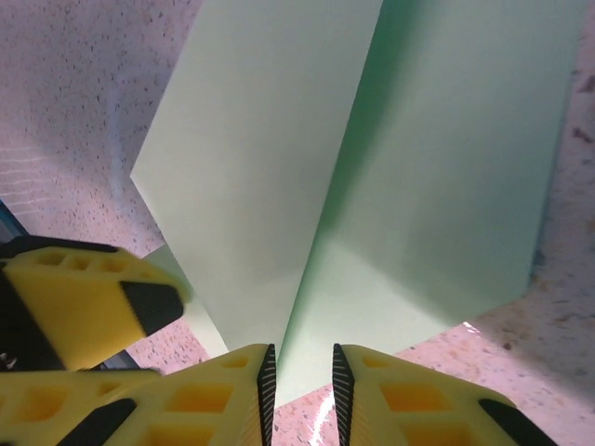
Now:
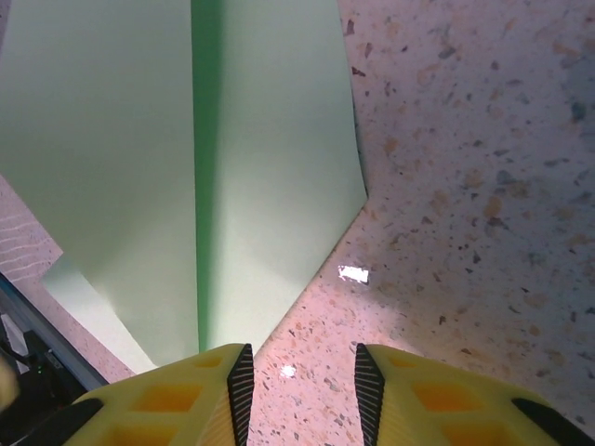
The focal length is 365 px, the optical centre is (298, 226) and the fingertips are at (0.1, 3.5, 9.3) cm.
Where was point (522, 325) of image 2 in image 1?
out of view
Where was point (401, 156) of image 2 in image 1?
out of view
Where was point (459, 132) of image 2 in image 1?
out of view
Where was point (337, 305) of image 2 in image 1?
[459, 358]
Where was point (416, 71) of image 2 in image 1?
out of view
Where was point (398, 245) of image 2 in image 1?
[566, 324]
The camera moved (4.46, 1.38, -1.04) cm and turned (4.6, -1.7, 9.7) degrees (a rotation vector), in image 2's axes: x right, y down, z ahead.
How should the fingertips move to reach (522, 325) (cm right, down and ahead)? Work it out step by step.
In image 1: out of view, so can't triangulate
Depth ≈ 7.8 cm
Right of the camera = (x - centre x) · depth / focal length = (522 - 298) · 7.8 / 365 = 4.8 cm
Down from the camera = (y - centre y) · depth / focal length = (325 - 226) · 7.8 / 365 = 2.1 cm
Offset = (right, down, depth) - fingertips = (4.8, 2.1, 7.8) - (0.1, 3.5, 9.3) = (4.7, -1.4, -1.5) cm
Would closing now pinch that exact spot? maybe
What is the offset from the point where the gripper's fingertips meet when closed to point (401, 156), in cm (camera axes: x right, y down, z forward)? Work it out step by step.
In image 1: out of view, so can't triangulate
Depth ≈ 8.6 cm
Right of the camera = (x - centre x) · depth / focal length = (401 - 298) · 8.6 / 365 = 2.4 cm
Down from the camera = (y - centre y) · depth / focal length = (156 - 226) · 8.6 / 365 = -1.6 cm
Offset = (right, down, depth) - fingertips = (2.4, -1.6, 8.6) - (0.1, 3.5, 9.3) = (2.3, -5.1, -0.7) cm
Would closing now pinch that exact spot? no
